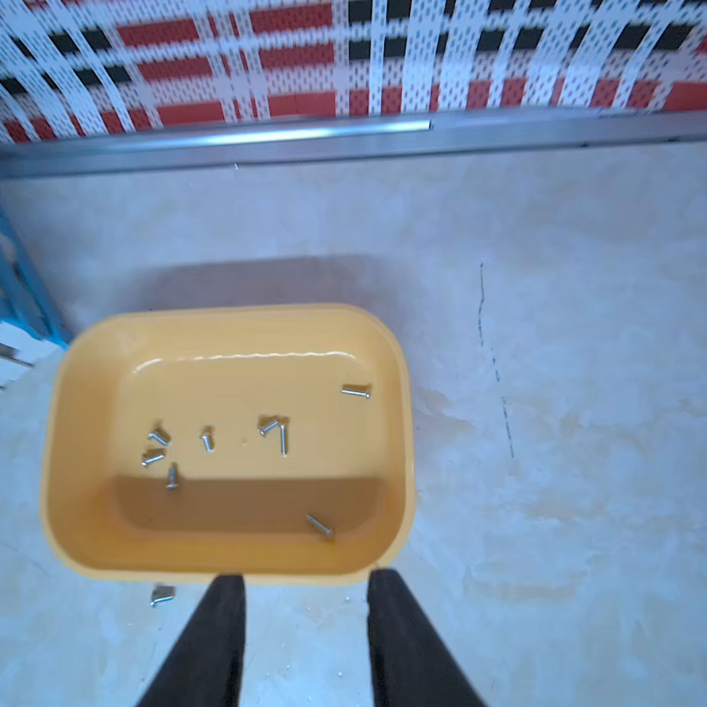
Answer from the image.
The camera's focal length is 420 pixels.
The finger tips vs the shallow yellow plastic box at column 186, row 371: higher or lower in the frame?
Lower
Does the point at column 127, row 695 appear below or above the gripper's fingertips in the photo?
Below
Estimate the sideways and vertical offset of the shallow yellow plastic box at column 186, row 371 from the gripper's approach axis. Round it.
Left by 4 inches, then down by 3 inches
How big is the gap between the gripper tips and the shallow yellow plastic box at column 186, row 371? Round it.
Roughly 11 inches
